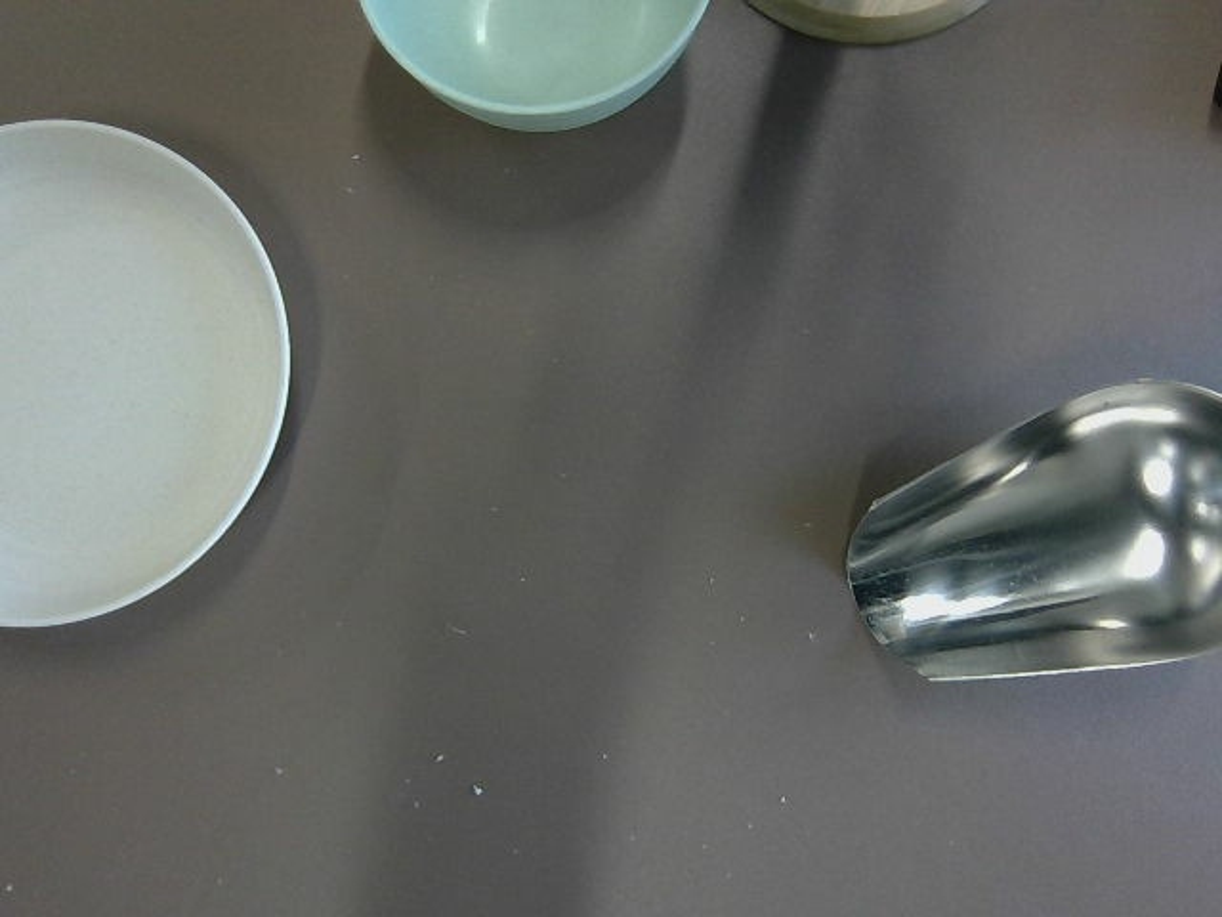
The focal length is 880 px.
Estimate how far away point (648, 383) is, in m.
0.36
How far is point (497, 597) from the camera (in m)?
0.35
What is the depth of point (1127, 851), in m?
0.34
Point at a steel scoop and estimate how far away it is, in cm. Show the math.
Location: (1039, 535)
Endpoints: (1028, 419), (1049, 674)
Size in pixels = sqrt((1049 - 1028)^2 + (674 - 419)^2) = 256 px
Physical size: about 9.7 cm
Distance = focal length * physical size / size in pixels = 880 * 9.7 / 256 = 33.3 cm
